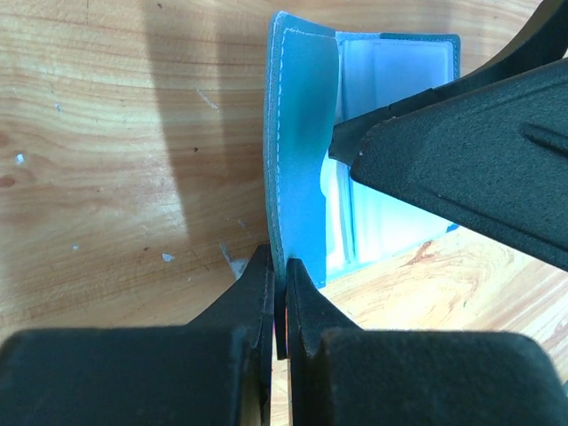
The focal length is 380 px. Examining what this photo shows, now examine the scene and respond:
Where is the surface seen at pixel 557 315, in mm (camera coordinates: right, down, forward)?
(255, 95, 350)

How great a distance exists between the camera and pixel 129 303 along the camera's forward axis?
4.93 inches

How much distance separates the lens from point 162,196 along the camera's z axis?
127 mm

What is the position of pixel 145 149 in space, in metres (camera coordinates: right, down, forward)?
(-0.044, -0.020, 0.121)

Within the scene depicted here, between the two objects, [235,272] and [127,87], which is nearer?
[127,87]

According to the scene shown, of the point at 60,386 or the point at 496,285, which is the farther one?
the point at 496,285

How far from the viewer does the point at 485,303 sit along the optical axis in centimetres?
26.5

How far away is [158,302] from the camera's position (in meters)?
0.13

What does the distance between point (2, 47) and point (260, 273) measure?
0.09m

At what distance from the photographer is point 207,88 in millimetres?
130

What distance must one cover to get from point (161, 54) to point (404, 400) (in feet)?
0.39

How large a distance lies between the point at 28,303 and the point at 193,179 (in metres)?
0.06

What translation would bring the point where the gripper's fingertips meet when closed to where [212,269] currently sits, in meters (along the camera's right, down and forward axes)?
(-0.026, 0.001, -0.008)

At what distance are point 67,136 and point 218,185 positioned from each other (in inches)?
1.94

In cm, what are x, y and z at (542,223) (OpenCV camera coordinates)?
(5.6, 0.2, 8.2)

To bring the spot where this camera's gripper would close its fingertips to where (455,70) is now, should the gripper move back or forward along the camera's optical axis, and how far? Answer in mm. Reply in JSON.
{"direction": "forward", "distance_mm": 41}

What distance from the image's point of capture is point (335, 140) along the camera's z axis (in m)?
0.15

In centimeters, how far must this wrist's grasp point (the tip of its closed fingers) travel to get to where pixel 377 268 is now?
6.6

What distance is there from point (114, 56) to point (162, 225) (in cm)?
5.4

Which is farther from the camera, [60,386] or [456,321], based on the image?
[456,321]

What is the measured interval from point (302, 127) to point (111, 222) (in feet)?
0.22

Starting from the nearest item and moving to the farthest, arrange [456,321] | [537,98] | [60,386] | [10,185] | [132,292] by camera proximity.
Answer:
[60,386], [537,98], [10,185], [132,292], [456,321]

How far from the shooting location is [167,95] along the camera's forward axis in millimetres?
123

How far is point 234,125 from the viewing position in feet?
0.45

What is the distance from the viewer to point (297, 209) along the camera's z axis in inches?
5.22

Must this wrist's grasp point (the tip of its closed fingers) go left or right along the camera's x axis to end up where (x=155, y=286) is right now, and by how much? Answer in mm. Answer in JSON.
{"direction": "left", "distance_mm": 43}

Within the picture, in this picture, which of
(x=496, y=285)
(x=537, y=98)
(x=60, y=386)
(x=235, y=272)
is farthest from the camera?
(x=496, y=285)
